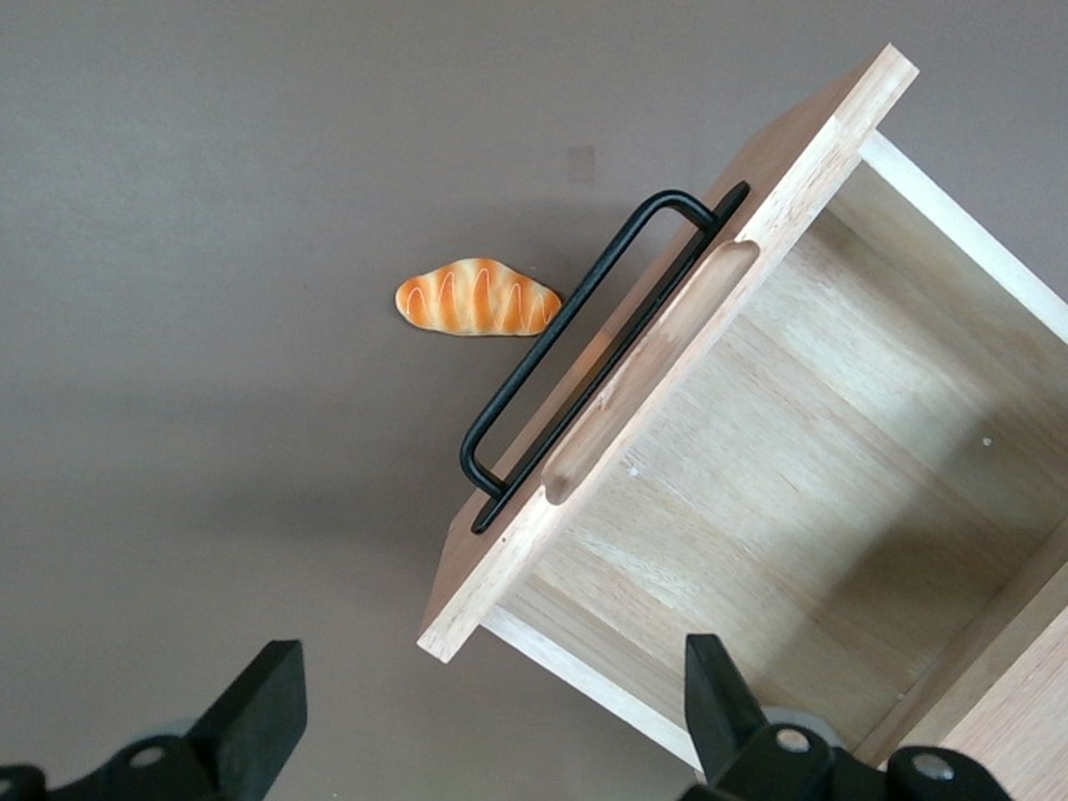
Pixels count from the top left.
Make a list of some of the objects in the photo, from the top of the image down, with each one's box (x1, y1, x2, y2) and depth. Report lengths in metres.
1. wooden drawer: [419, 47, 1068, 766]; 0.372 m
2. toy bread: [395, 259, 561, 335]; 0.519 m

